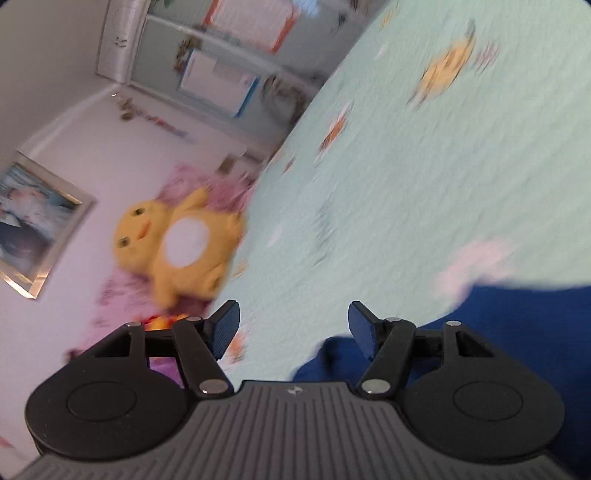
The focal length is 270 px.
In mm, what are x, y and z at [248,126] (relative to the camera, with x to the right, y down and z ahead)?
(-407, -965, 2164)

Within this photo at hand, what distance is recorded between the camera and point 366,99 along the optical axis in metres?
0.457

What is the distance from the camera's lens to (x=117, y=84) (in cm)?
182.1

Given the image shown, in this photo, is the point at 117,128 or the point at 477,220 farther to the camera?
the point at 117,128

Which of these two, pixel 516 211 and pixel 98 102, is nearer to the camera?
pixel 516 211

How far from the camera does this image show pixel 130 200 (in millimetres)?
1461

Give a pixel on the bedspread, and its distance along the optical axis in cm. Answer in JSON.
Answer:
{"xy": [425, 177], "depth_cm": 23.4}

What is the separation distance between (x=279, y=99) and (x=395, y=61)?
1746 mm

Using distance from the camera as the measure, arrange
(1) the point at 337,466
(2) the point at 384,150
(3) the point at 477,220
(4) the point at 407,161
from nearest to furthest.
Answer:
(1) the point at 337,466 < (3) the point at 477,220 < (4) the point at 407,161 < (2) the point at 384,150

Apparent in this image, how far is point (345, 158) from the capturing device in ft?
1.442

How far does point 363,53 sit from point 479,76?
565 millimetres

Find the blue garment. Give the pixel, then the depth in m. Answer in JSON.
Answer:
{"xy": [517, 324], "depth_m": 0.104}

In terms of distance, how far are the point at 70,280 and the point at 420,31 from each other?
1.644 metres

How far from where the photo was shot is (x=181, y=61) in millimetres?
1714

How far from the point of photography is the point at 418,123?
27.5cm

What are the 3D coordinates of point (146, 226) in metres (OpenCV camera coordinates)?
(-0.642, -0.066, 1.061)

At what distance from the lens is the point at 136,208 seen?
1.109m

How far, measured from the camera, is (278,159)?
3.733 ft

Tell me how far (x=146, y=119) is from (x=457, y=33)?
7.267 feet
